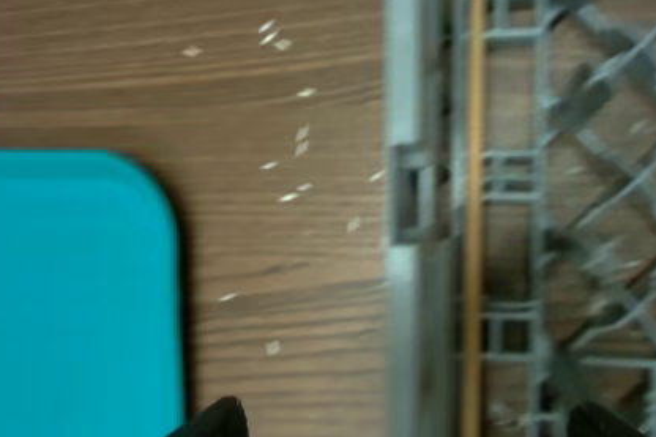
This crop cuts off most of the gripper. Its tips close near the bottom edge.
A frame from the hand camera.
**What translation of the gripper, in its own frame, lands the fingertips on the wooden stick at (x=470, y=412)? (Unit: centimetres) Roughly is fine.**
Move 3 centimetres to the right, 9 centimetres down and 10 centimetres forward.

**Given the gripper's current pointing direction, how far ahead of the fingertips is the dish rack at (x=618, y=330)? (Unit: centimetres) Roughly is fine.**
About 12 centimetres along the axis.

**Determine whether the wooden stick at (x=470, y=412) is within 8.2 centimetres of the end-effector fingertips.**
No

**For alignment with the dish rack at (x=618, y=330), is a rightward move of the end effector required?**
Yes

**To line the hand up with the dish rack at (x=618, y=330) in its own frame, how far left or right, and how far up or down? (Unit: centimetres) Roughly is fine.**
The alignment correction needed for the dish rack at (x=618, y=330) in gripper coordinates is 9 centimetres to the right and 6 centimetres down.

